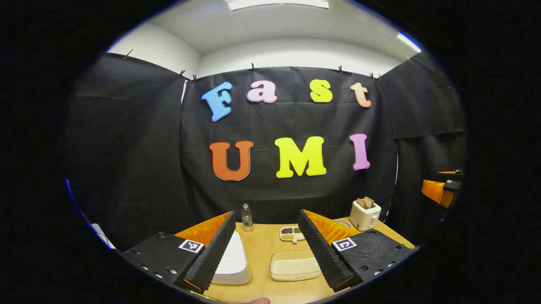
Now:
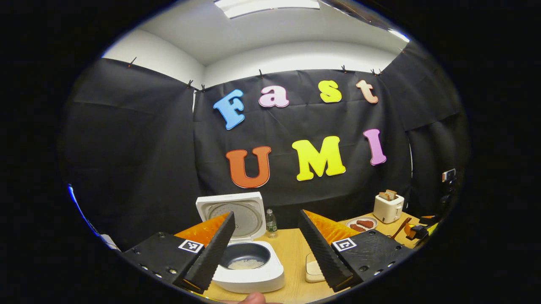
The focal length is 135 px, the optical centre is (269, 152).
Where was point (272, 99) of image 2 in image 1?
[260, 93]
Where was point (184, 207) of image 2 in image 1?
[166, 196]
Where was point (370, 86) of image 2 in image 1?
[365, 89]
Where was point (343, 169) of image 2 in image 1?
[323, 171]
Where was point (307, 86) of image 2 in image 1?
[298, 84]
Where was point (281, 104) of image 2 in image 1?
[269, 100]
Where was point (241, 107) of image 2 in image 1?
[228, 100]
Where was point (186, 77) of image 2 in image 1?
[179, 66]
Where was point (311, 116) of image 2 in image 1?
[298, 114]
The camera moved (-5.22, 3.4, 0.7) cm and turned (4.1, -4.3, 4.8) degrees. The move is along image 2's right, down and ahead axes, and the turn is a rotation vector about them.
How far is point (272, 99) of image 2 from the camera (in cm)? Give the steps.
Same point in image 1: (260, 93)
Lens distortion: too large to triangulate
Estimated depth ≈ 92.8 cm
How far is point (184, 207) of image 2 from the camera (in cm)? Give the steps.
Same point in image 1: (166, 196)
Lens distortion: too large to triangulate
Estimated depth ≈ 68.4 cm
